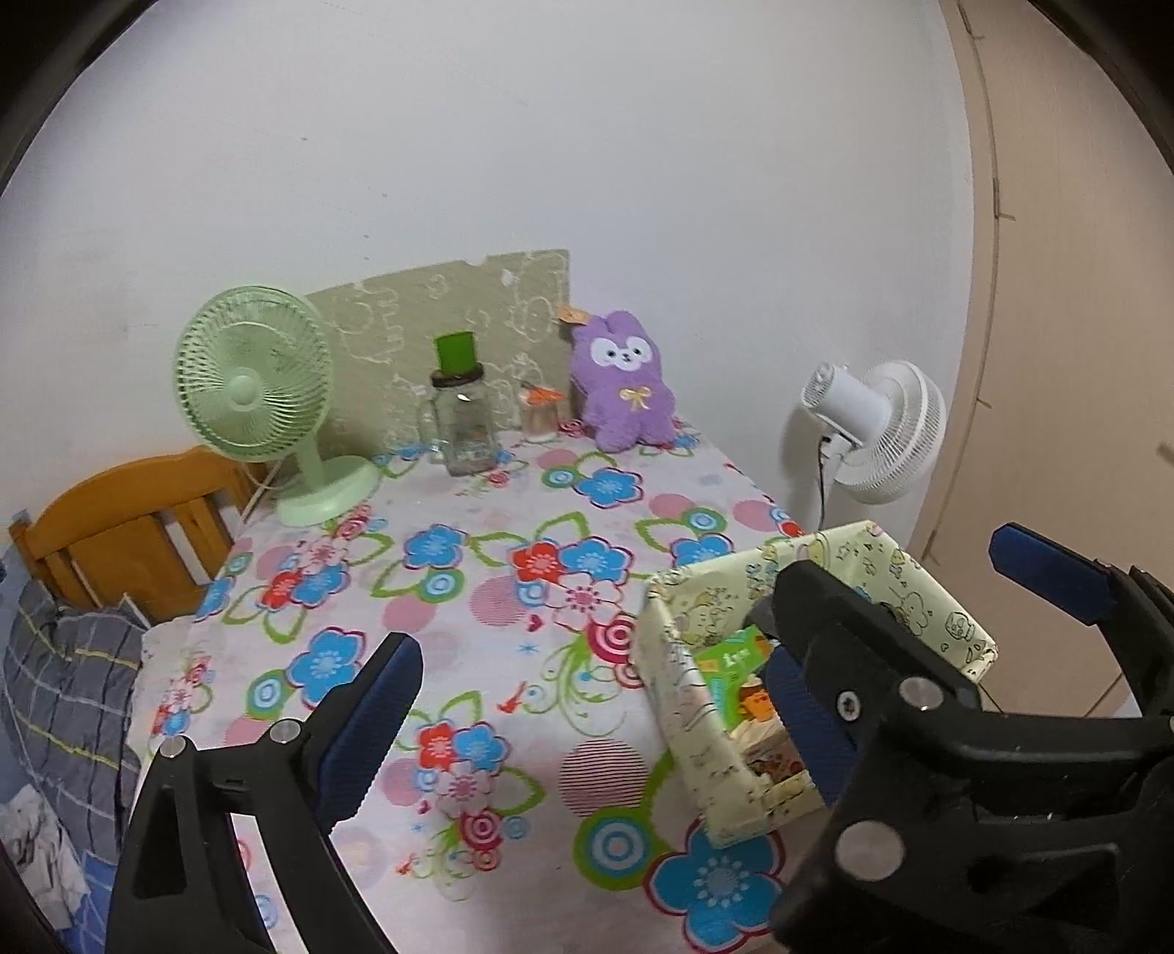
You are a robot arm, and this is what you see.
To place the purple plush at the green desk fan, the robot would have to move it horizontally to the left in the image.
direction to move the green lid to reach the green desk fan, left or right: left
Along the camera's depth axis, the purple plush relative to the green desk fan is farther.
